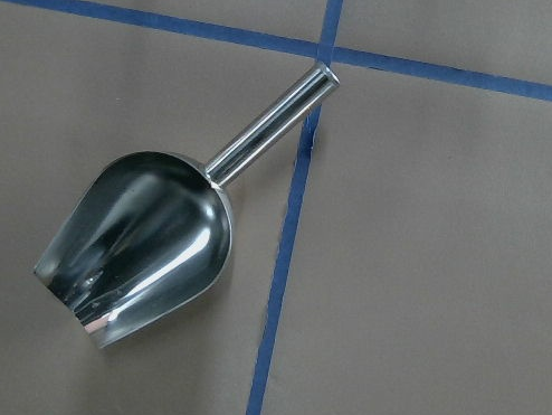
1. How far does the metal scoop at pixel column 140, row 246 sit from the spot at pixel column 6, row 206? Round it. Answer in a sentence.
They're about 4 inches apart.
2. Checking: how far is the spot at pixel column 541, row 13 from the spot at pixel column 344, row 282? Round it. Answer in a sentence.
They're about 9 inches apart.
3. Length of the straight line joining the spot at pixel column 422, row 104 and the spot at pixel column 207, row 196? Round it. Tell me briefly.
approx 6 inches
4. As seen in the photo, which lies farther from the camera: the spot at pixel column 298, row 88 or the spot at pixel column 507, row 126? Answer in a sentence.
That would be the spot at pixel column 507, row 126.
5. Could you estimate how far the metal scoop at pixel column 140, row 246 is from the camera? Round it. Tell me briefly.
Approximately 13 inches.
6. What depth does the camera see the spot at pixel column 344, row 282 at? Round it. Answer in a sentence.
It's about 14 inches away.
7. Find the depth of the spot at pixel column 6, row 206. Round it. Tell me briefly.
About 14 inches.
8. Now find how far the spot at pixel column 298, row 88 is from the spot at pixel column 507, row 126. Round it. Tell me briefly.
Roughly 6 inches.
